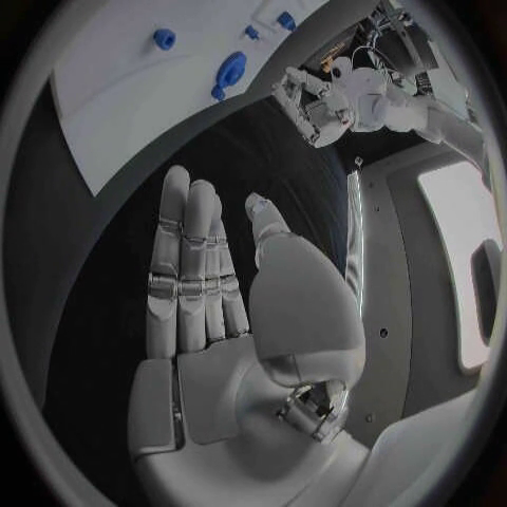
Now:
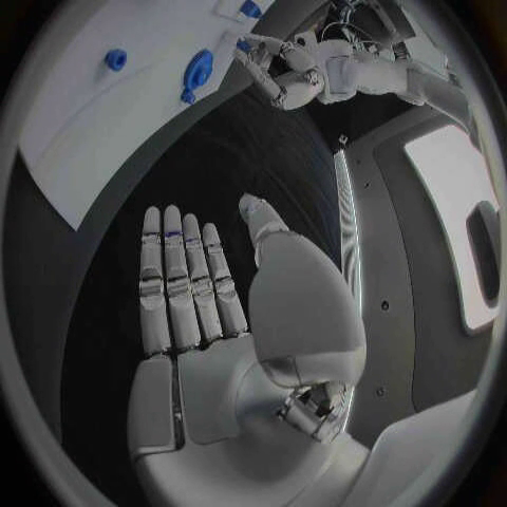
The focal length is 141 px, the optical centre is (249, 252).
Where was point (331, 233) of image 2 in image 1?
[337, 251]
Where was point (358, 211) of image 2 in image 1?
[366, 233]
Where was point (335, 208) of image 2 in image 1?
[343, 228]
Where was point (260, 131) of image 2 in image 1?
[278, 140]
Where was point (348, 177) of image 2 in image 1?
[359, 199]
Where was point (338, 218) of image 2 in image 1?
[346, 237]
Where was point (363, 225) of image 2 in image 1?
[370, 247]
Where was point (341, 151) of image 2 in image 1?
[355, 172]
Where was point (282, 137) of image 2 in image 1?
[299, 150]
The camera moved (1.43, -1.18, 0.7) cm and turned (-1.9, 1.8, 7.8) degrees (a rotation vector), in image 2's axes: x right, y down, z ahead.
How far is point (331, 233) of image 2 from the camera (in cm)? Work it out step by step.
In image 1: (337, 251)
Lens distortion: too large to triangulate
Depth ~ 152.8 cm
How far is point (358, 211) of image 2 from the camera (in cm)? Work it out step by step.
In image 1: (366, 233)
Lens distortion: too large to triangulate
Depth ~ 158.3 cm
